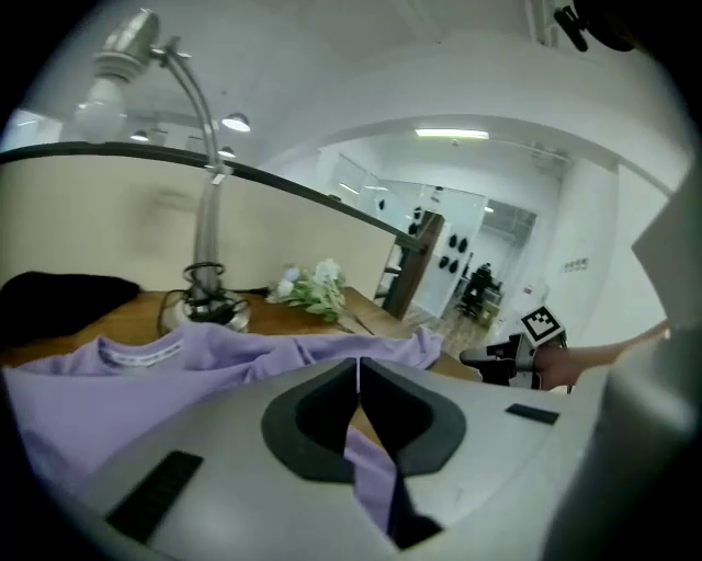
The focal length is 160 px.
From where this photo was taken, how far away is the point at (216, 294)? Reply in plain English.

Judging by eye, the point at (216, 294) is 8.2 in from the camera.

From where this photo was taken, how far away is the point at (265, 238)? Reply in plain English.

Judging by eye, the point at (265, 238) is 13.8 in from the camera.

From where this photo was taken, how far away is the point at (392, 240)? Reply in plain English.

Judging by eye, the point at (392, 240) is 28.0 in from the camera.

